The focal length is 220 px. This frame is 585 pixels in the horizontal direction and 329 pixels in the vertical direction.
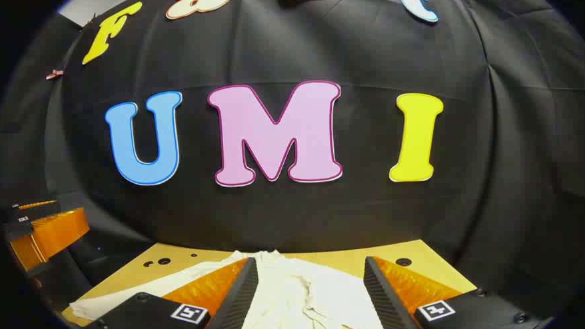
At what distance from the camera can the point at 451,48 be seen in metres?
0.52

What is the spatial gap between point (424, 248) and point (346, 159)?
19.63 inches

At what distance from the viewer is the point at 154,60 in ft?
1.64

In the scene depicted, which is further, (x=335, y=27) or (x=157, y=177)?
(x=157, y=177)

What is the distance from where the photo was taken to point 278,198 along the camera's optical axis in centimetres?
61.6

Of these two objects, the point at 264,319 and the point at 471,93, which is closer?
the point at 264,319

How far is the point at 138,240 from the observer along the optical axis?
68.0 centimetres

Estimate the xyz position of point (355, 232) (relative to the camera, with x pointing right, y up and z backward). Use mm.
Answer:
(212, -265, -675)

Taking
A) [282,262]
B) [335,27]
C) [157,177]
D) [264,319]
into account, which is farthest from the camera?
[282,262]

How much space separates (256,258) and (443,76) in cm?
97.2

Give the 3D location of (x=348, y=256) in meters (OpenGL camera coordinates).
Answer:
(0.189, -0.364, -0.664)

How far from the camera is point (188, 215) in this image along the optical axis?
25.04 inches

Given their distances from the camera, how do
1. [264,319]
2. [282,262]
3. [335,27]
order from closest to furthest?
[264,319] < [335,27] < [282,262]

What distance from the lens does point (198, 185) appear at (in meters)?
0.59

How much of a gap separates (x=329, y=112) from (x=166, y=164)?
0.50 m

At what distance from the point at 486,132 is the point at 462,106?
7.24 inches

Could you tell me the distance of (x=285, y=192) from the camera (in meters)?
0.61

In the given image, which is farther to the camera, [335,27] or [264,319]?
[335,27]

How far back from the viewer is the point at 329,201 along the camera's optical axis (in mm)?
625

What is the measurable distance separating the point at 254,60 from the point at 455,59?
717 millimetres

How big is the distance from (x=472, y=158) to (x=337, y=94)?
0.60 meters

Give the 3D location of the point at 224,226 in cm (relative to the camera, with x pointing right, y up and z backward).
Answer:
(-22.6, -22.9, -65.9)

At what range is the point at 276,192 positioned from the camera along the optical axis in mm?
608
